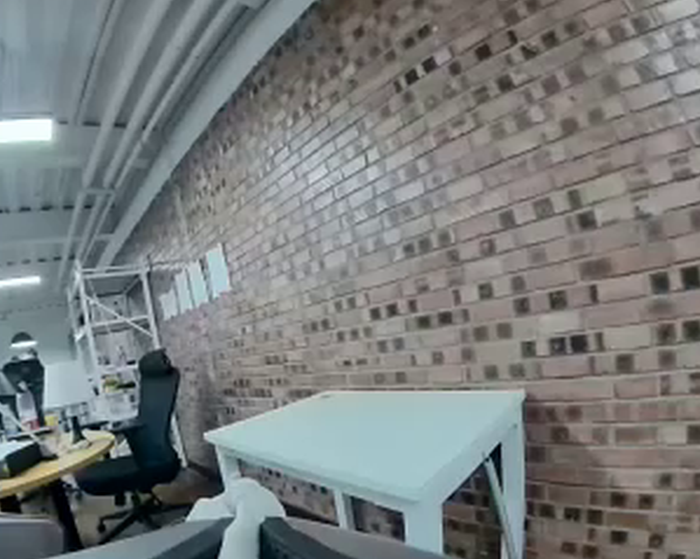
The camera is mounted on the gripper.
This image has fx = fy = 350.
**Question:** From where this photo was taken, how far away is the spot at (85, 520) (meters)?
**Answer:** The estimated depth of the spot at (85, 520) from the camera is 1.53 m.

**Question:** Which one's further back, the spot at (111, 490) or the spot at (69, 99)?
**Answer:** In this photo, of the spot at (111, 490) and the spot at (69, 99), the more distant one is the spot at (69, 99).

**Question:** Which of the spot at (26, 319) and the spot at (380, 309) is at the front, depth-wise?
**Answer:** Of the spot at (26, 319) and the spot at (380, 309), the shallower in depth is the spot at (380, 309).

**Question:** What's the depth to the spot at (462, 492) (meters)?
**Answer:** Relative to the camera, the spot at (462, 492) sits at a depth of 1.10 m.

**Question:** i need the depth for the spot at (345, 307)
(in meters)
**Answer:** In this image, the depth of the spot at (345, 307) is roughly 1.42 m.

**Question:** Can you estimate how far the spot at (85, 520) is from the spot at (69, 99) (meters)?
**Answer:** Measured point to point, the spot at (69, 99) and the spot at (85, 520) are 3.00 m apart.

